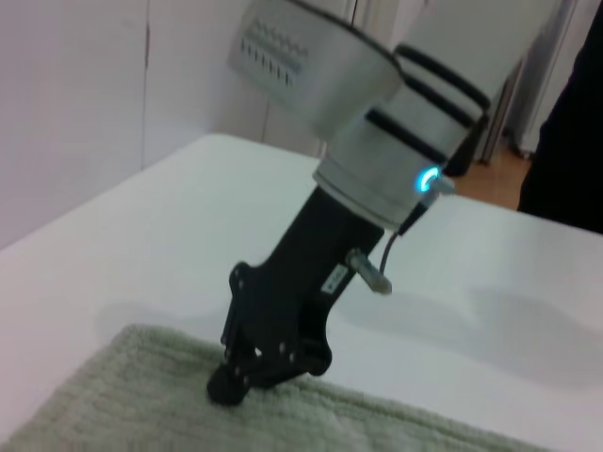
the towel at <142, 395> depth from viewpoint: 33.9 cm
